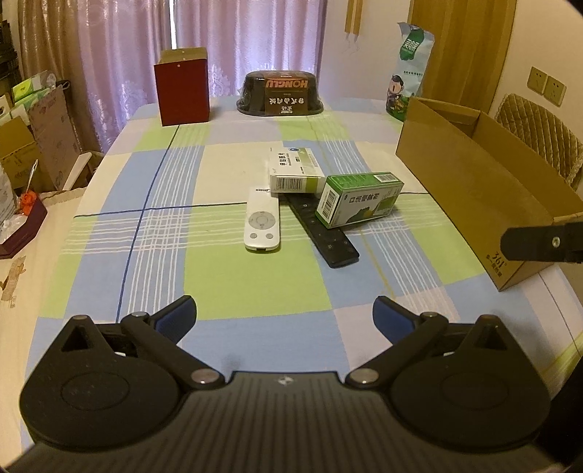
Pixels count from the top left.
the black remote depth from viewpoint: 31cm
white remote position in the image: (263, 222)
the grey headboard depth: Grey headboard not found
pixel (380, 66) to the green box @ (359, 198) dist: 77cm
